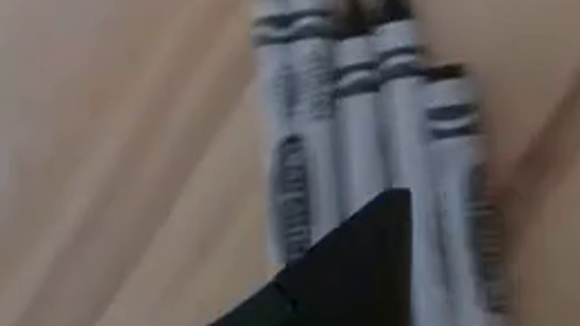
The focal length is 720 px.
[request] In three-dimensional space, how far apart are the point at (516, 152) and the point at (567, 307) (cm)? Round it. Just the number.
[reply] 3
[request] Please report the distance between the lens and the point at (155, 231). (Unit: cm) Round it. Just the number.
[reply] 18
[request] Is the point at (482, 324) out past 32 centimeters from the camera?
[reply] nope
[request] Say the depth of the point at (567, 307). (Unit: cm) Round it. Just the number.
[reply] 14
[request] How far off is the point at (210, 255) from whoever took this picture (cm)? Round it. Just the number.
[reply] 17
[request] depth of the point at (378, 186)
(Unit: cm) Round it. Just the number.
[reply] 15
[request] If you measured straight from the point at (210, 255) to the point at (482, 324) with a ruler, what would you get (cm)? Round it. Just the number.
[reply] 6
